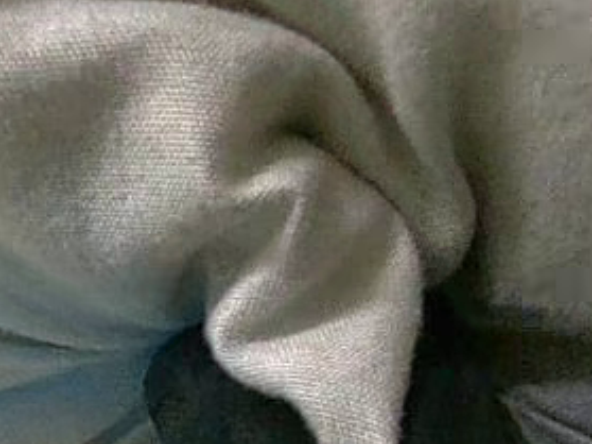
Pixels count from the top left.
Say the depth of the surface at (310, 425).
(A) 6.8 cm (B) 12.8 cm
A
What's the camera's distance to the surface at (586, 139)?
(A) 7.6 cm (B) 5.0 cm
A
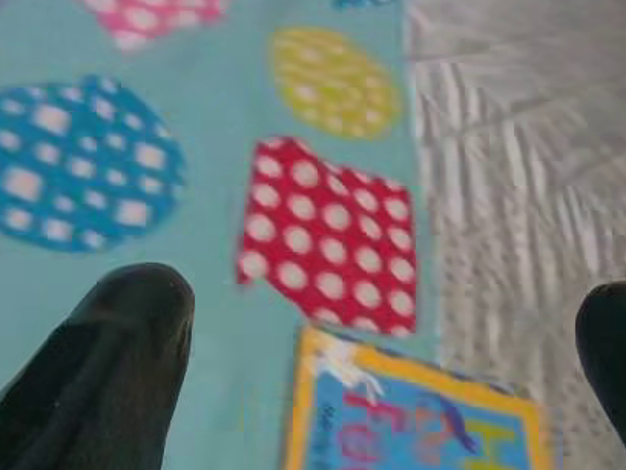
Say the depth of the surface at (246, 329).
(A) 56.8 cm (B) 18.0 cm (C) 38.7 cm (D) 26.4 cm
C
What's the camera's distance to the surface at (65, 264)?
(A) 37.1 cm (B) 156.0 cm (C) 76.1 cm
A
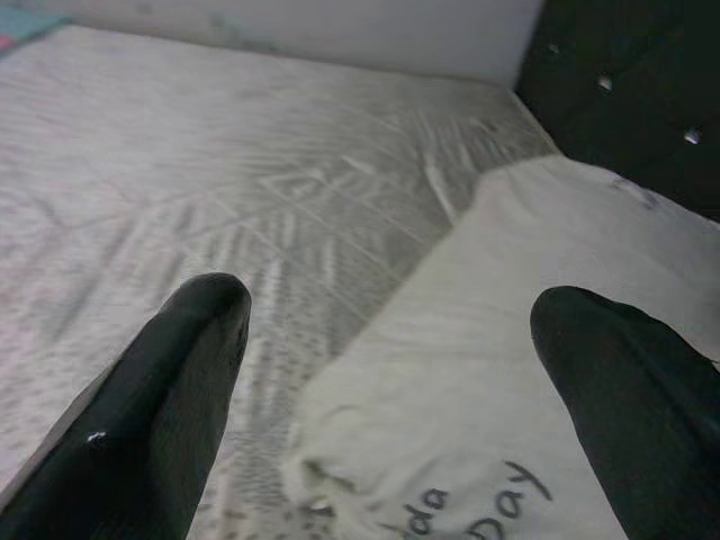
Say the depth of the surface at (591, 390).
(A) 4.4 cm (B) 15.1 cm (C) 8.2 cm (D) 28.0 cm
C
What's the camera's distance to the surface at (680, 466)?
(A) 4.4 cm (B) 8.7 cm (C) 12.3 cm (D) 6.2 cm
D
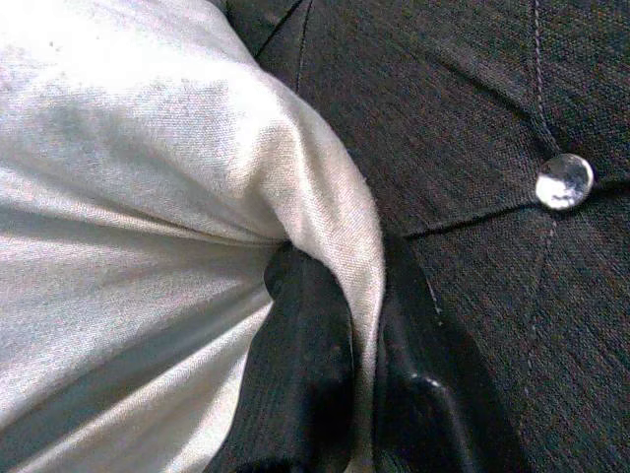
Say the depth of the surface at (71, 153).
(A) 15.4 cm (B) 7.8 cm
B
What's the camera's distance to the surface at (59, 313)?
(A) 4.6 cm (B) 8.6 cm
B
